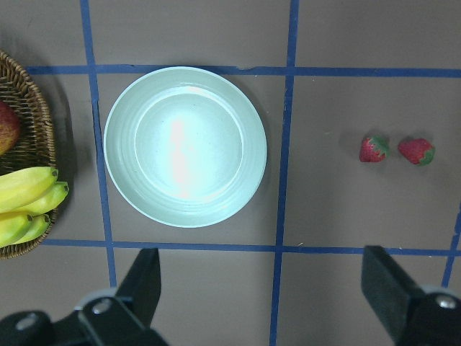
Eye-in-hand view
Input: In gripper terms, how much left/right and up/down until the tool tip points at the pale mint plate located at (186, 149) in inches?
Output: 3.2 inches left, then 0.4 inches up.
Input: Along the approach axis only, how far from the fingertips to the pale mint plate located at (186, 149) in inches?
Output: About 10.7 inches.
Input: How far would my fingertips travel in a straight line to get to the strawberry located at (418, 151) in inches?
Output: About 12.4 inches.
